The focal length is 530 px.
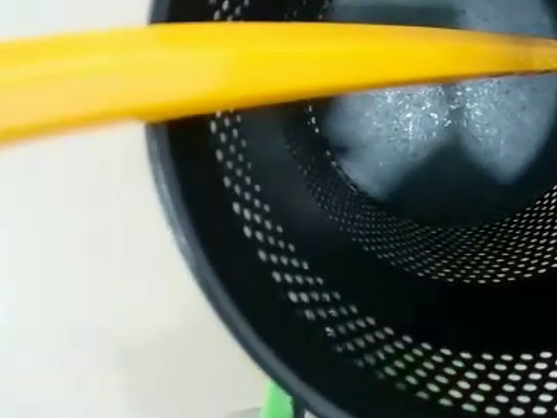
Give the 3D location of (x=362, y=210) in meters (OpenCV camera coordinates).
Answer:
(0.021, 0.000, 0.129)

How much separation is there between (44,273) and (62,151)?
4.2 centimetres

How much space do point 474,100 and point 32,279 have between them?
0.148 m

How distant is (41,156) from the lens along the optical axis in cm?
15.4

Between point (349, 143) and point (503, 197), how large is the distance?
4.4cm

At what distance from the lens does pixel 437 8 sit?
0.128 meters

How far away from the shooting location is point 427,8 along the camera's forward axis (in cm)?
12.9

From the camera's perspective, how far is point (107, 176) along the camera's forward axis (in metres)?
0.152

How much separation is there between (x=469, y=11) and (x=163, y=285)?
117 millimetres

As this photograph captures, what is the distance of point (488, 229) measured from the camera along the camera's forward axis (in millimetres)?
130

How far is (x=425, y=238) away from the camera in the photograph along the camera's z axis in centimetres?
12.9

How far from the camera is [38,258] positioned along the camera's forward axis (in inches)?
6.44

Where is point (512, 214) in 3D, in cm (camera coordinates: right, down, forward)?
(6.2, 0.1, 13.1)

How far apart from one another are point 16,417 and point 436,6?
0.681ft

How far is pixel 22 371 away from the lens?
0.178 meters

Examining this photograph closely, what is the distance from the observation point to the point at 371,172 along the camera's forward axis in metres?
0.139

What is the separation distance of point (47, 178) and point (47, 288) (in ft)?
0.124

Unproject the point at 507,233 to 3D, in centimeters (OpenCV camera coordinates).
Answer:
(5.7, 0.6, 12.5)
